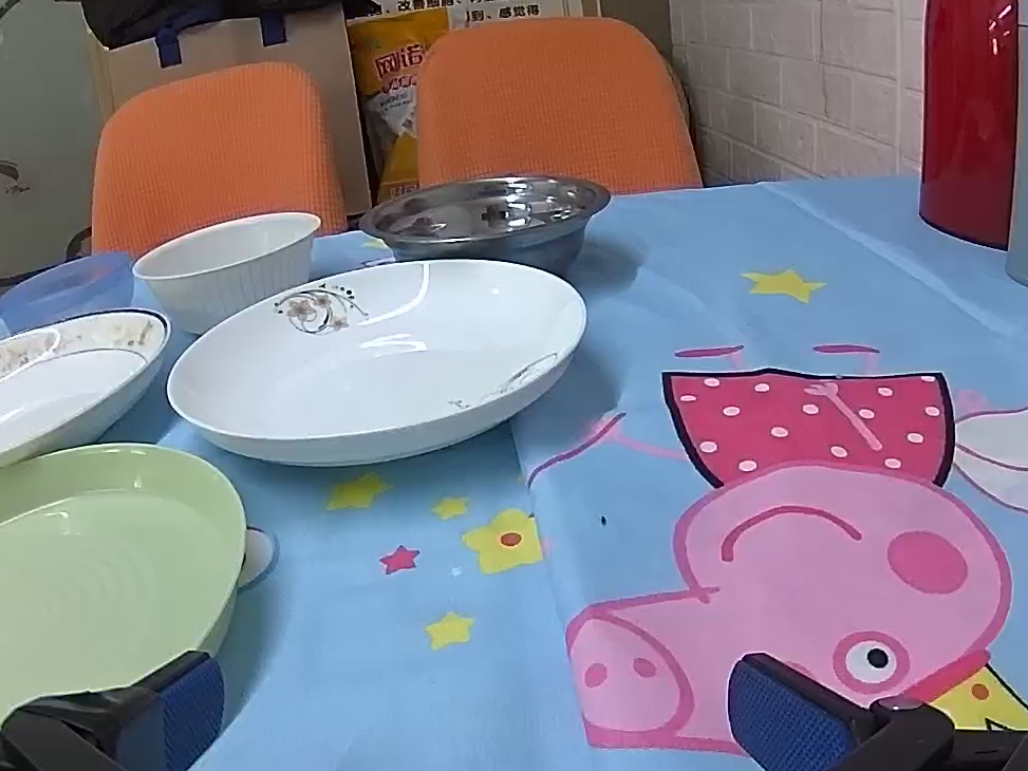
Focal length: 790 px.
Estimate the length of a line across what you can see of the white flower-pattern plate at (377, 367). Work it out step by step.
Physical size ≈ 16.6 cm
Edges: (176, 413), (586, 313)
Apparent size = √((586 - 176)² + (413 - 313)²) = 422 px
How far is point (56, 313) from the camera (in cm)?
41.3
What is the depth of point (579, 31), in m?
0.932
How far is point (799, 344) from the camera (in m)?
0.333
